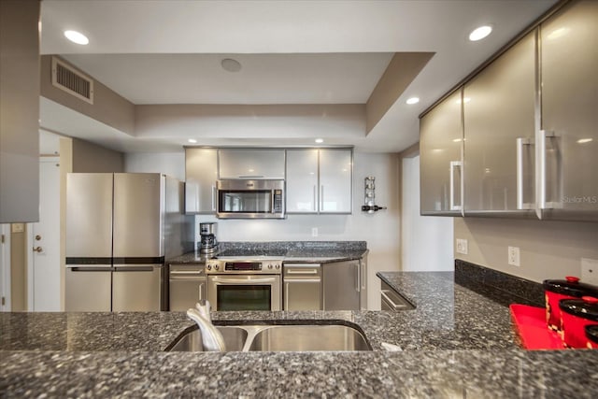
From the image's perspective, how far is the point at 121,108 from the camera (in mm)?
2467

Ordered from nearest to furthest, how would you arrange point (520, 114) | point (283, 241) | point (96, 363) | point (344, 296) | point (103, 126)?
point (96, 363)
point (520, 114)
point (103, 126)
point (344, 296)
point (283, 241)

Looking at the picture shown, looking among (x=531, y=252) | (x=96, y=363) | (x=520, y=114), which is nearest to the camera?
(x=96, y=363)

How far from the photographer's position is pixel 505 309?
1.29 m

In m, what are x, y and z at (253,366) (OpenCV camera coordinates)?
(-0.07, 0.26, 0.39)

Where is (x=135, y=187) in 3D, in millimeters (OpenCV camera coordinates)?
(-1648, -122, 2523)

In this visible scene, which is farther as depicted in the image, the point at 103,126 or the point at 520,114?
the point at 103,126

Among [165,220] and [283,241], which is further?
[283,241]

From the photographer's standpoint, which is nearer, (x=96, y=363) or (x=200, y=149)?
(x=96, y=363)

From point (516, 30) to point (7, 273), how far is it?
5619 millimetres

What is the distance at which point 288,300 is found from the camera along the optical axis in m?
2.64

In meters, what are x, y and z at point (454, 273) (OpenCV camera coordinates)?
(1.24, 0.59, 2.01)

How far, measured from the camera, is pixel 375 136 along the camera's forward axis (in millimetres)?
2641

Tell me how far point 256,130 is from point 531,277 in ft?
7.98

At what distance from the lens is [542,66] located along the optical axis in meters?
0.98

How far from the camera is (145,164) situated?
337cm

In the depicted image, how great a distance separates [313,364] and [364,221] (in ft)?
10.2

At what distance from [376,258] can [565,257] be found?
2263mm

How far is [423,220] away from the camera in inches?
120

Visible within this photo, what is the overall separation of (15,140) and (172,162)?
2704 mm

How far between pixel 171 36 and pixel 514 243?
218 centimetres

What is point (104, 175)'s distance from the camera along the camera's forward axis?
2.52 metres

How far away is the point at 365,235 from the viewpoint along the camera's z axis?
3.39 meters
